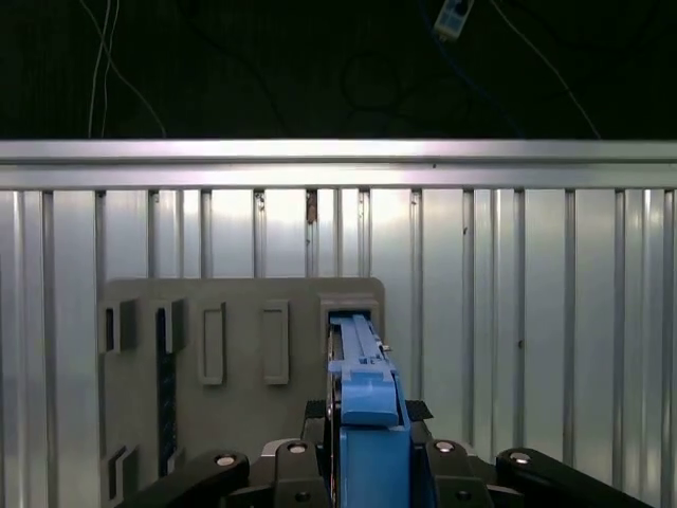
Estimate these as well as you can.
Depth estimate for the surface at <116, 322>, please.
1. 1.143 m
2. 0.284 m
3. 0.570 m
2.

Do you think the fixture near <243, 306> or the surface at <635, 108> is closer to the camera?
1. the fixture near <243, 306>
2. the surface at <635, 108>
1.

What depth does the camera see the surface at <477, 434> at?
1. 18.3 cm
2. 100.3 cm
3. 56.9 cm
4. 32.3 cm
4.

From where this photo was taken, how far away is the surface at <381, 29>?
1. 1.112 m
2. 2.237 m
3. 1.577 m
1.

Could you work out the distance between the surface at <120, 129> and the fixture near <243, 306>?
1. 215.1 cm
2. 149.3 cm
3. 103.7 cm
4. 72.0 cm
3.

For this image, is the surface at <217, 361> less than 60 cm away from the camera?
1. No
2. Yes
2.

